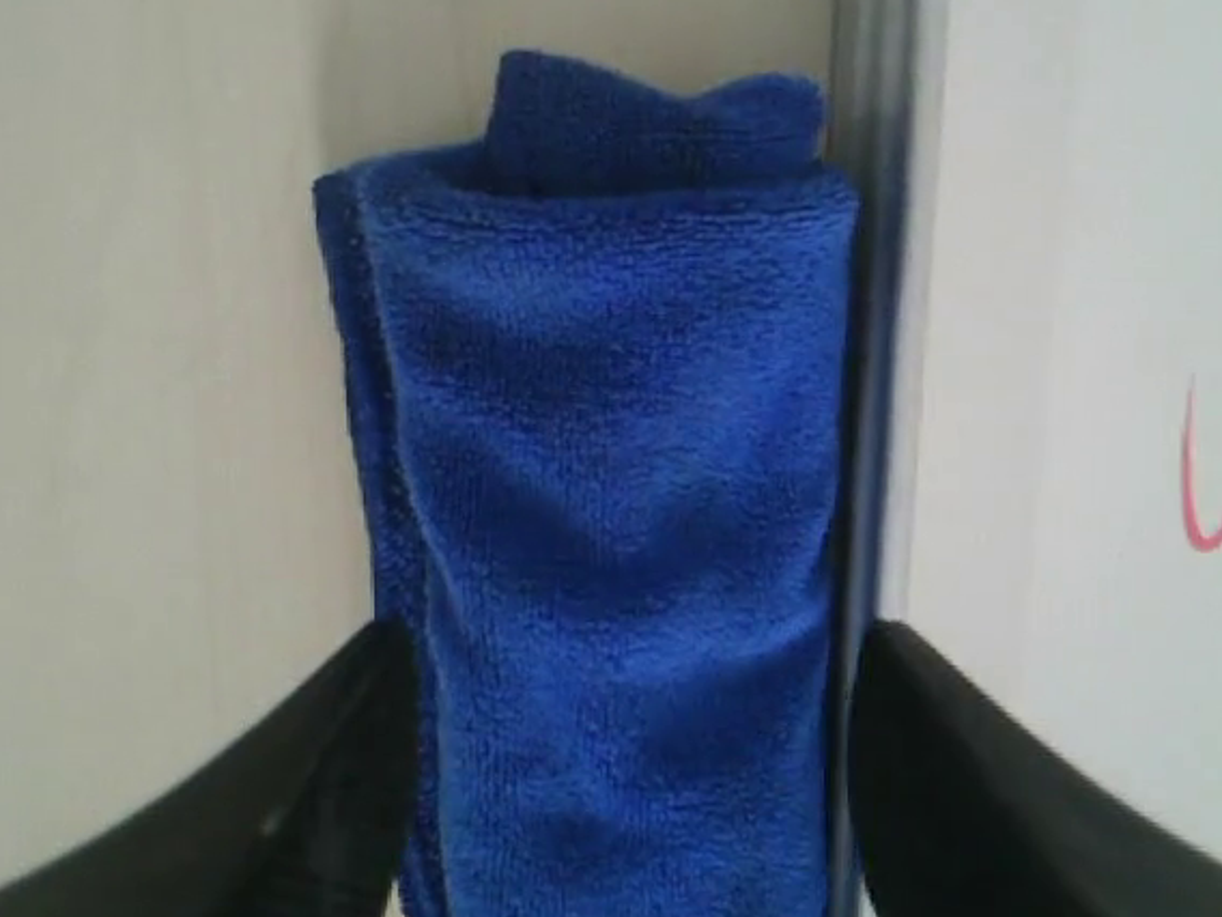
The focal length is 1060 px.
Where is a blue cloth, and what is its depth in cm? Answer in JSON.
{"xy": [590, 298], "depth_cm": 13.7}
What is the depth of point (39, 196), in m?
0.161
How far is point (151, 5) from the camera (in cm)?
15.7
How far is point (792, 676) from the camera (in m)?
0.165
